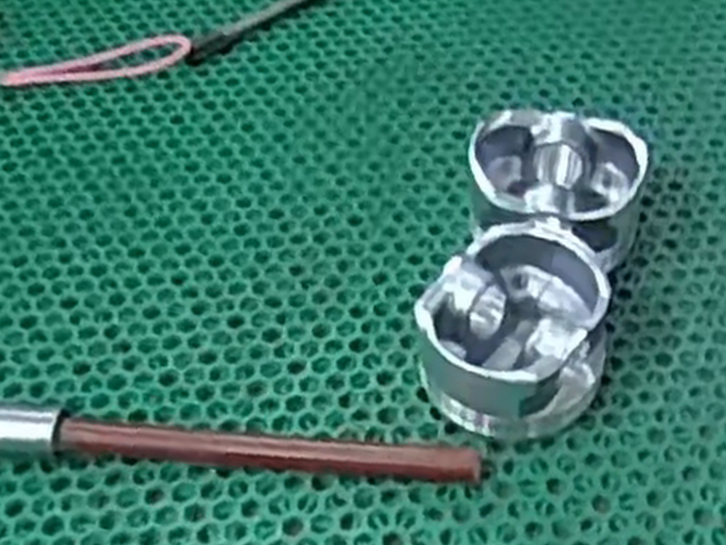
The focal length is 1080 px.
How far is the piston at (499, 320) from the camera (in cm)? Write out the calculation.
Opposite edges: (511, 223), (511, 445)
Actual span ≈ 10.1 cm
Span in the image = 445 − 223 = 222 px
Depth = focal length × actual span ÷ span in the image = 1080 × 10.1 ÷ 222 = 49.1 cm
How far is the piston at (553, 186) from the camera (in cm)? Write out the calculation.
Opposite edges: (469, 171), (649, 171)
Actual span ≈ 9.1 cm
Span in the image = 649 − 469 = 180 px
Depth = focal length × actual span ÷ span in the image = 1080 × 9.1 ÷ 180 = 54.6 cm
